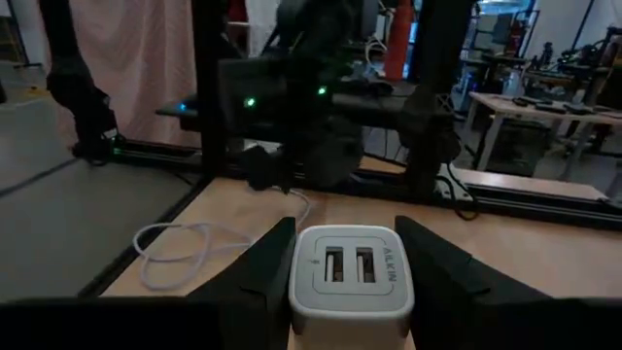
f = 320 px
distance from the white charger seen at [347, 275] to the spot at [138, 200] in centimeters? Reply in plain English.

They're about 46.2 centimeters apart.

how far between the spot at [496, 31] and the spot at [587, 118]
Report lengths in centimeters. Reply in plain English.

Just about 262.0 centimeters.

distance from the spot at [140, 294] to the spot at [491, 124] in centimeters? Reply in plain English.

Around 244.4 centimeters, point to point.

Estimate the distance from the camera to the spot at [136, 93]. Report lengths in centimeters. Reply in plain English.

Somewhere near 188.4 centimeters.

